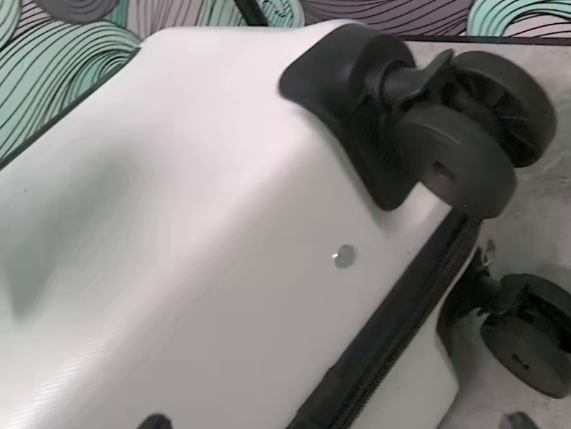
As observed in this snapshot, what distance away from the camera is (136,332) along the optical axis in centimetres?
18.9

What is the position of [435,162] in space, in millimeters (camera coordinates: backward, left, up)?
(-203, -65, 21)

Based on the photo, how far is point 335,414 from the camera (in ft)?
0.753

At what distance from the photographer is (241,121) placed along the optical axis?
0.236 metres

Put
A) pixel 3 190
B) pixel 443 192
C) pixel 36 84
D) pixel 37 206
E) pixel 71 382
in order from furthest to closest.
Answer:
pixel 36 84 > pixel 3 190 > pixel 37 206 > pixel 443 192 > pixel 71 382

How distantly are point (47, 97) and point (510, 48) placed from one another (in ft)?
2.165

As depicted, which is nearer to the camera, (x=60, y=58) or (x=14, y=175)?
(x=14, y=175)

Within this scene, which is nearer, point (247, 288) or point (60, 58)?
point (247, 288)

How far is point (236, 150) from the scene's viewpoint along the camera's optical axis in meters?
0.221

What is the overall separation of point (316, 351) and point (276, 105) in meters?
0.108

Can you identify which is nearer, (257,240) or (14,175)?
(257,240)

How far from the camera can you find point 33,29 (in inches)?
28.29

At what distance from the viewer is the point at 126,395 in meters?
0.191

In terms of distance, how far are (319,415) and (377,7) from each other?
59.7 centimetres

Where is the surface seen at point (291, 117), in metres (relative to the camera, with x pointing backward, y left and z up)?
(-0.216, -0.004, 0.041)

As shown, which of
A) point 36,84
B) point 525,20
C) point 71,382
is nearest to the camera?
point 71,382

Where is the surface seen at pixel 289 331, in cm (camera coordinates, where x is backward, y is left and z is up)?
(-21.6, -0.3, -4.6)

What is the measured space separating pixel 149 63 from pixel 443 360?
28.8cm

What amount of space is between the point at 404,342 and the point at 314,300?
2.34 inches

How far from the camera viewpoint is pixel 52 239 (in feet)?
0.833

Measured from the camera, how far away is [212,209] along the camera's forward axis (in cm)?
20.3

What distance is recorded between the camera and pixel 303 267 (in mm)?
212
